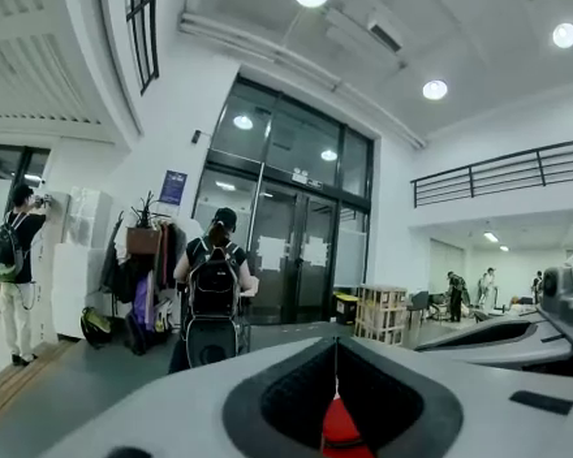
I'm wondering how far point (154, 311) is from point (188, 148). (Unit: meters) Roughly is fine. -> about 2.17 m
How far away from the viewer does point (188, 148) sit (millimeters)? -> about 2762 mm
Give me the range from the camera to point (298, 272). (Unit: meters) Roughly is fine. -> about 3.50 m
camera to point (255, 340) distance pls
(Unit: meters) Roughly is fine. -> about 2.54 m
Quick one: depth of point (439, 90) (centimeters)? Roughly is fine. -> about 281 cm
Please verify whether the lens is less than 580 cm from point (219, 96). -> yes
